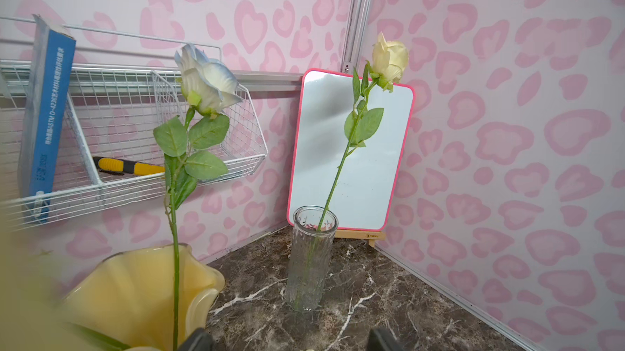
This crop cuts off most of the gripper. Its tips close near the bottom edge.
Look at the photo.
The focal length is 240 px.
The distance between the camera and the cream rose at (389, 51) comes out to fifteen inches.
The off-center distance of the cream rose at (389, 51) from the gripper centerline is six inches to the right.
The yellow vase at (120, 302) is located ten inches from the end effector's fingertips.
